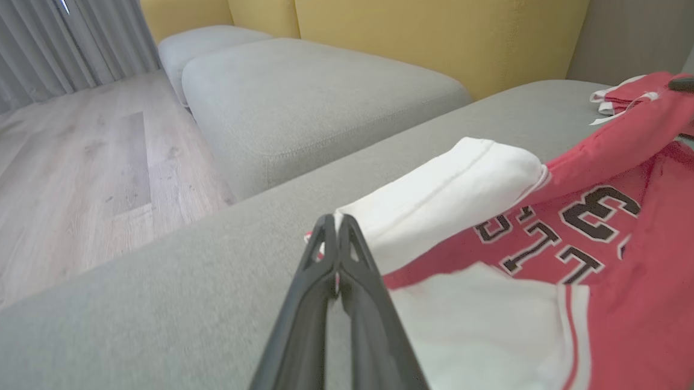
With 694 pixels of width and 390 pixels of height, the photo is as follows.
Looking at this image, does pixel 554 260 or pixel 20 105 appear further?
pixel 20 105

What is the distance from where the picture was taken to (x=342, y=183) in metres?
0.345

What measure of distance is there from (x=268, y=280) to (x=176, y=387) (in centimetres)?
9.1

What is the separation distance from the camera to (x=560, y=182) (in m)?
0.227

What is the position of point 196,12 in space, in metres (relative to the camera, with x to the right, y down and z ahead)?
(-1.098, -1.340, 2.092)

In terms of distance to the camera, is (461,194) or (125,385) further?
(125,385)

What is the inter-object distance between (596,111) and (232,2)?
2.395 metres

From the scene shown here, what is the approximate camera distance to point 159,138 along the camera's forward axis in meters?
1.463

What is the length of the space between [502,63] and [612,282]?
2.054 ft

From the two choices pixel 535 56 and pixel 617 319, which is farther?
pixel 535 56

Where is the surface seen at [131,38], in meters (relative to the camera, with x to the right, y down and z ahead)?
(-1.994, -1.449, 2.594)

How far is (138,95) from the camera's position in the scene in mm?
2153

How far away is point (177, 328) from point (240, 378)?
0.070m

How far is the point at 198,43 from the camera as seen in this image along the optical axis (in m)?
1.540

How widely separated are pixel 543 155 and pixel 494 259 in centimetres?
18.4

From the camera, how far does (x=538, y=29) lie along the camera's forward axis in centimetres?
64.4

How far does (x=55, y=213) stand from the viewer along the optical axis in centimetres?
101.3

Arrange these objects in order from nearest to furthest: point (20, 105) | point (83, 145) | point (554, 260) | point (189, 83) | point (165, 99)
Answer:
point (554, 260) < point (189, 83) < point (83, 145) < point (165, 99) < point (20, 105)

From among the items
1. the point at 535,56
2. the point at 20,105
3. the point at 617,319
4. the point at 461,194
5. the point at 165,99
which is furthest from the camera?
the point at 20,105

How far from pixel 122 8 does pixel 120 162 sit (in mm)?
2139

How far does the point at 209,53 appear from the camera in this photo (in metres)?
1.191

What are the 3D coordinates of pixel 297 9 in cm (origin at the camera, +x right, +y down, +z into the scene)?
(-23.2, -86.5, 136.5)

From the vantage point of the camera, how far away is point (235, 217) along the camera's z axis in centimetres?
32.0
